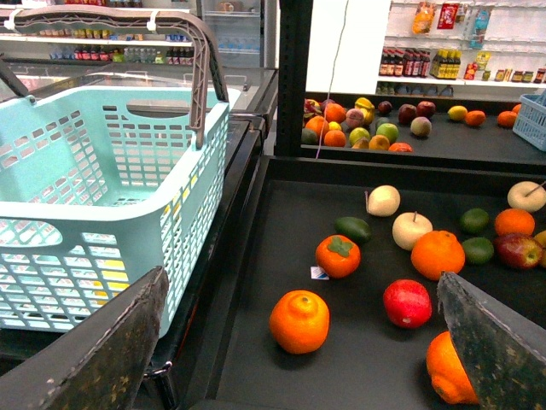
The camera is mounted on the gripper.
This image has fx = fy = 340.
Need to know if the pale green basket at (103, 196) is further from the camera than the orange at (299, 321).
Yes.
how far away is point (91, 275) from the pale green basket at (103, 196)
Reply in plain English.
My estimate is 35.8 centimeters.
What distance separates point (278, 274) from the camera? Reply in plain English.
Maybe 66.3 centimeters.
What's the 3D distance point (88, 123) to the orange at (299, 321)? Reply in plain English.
approx 45.6 centimeters
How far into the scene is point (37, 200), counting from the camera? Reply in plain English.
Maybe 45.9 centimeters.
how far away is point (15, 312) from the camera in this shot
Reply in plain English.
It's 31.1 centimeters away.
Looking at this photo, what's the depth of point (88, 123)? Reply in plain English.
It's about 55.0 centimeters away.
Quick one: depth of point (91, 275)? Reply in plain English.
27.8 centimeters, roughly.
